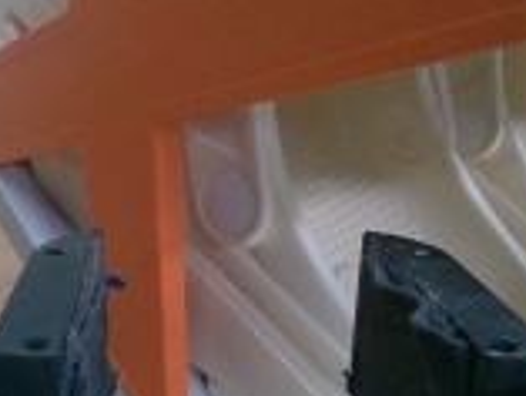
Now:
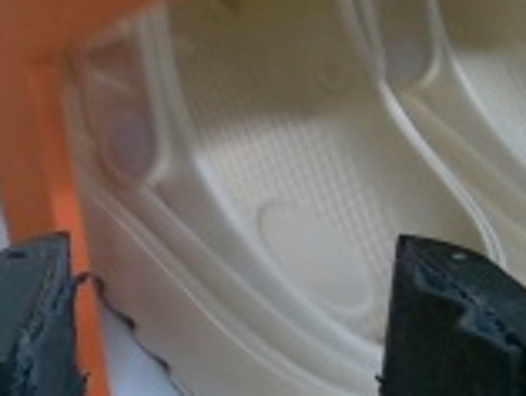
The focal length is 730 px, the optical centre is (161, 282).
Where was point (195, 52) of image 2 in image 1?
hidden
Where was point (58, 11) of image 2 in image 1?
[205, 84]
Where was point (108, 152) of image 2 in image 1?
[205, 212]
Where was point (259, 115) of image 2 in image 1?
[328, 177]
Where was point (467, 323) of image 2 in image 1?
on the gripper
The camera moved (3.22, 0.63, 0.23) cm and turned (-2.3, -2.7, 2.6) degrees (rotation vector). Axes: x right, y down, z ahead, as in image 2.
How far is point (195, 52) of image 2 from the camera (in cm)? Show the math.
Same point in image 1: hidden, so can't triangulate
Estimated depth ≈ 24.1 cm
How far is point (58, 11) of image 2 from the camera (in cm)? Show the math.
Same point in image 1: (205, 84)
Lens distortion: small
Without the rotation = (205, 84) rotated by (2.3, 2.7, -2.6) degrees = (231, 49)
Shift in x = 231 - 58 = 173 px
Pixels from centre = 231 - 161 = 70 px
Depth = (focal length × move right - pixels from centre × move ahead) / shift = (730 × 3.22 - 70 × 0.23) / 173 = (2350.6 - 16.1) / 173 = 2334.5 / 173 = 13.5 cm
